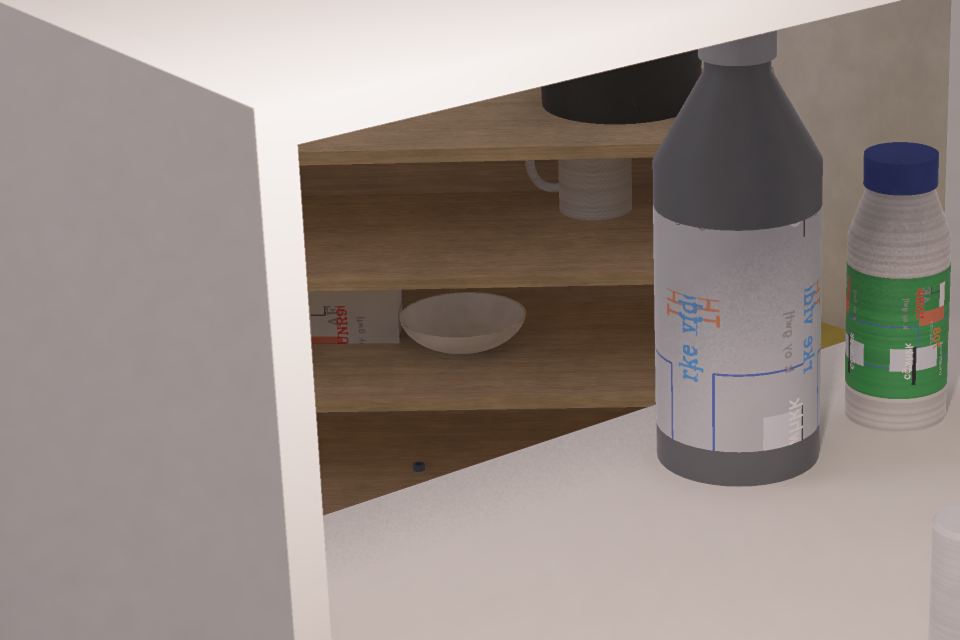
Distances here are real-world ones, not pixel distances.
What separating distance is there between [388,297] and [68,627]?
191.4cm

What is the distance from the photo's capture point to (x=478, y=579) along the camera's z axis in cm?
90.8

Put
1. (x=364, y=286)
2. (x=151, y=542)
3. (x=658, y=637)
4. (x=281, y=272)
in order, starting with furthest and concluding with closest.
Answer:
(x=364, y=286) → (x=658, y=637) → (x=151, y=542) → (x=281, y=272)

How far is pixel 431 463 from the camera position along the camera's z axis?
2696mm

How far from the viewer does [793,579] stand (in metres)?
0.899

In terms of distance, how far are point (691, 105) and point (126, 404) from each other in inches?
13.68

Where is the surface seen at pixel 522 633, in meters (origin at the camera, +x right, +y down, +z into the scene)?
(0.015, 0.111, 0.869)

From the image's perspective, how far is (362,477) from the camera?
2.669 metres

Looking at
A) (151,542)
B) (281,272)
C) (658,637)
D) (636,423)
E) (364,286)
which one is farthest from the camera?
(364,286)

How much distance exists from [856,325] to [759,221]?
9.9cm

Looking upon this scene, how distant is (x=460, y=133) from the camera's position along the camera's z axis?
2472 mm

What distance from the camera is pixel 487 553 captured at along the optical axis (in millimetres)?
928

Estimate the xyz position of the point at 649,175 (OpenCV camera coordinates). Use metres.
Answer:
(0.186, -0.159, 2.702)

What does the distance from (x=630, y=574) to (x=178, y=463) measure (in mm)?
300

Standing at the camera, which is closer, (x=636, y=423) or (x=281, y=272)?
(x=281, y=272)

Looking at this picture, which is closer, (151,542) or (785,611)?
(151,542)

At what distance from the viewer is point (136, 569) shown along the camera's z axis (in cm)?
68.5

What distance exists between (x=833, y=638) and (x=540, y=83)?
12.53 inches

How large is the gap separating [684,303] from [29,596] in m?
0.307

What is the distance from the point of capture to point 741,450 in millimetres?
967

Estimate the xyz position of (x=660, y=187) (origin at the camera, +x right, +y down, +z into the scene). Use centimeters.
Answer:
(7.0, -5.1, 95.0)

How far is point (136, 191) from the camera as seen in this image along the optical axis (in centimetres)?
62.5

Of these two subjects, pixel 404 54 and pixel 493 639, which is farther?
pixel 493 639
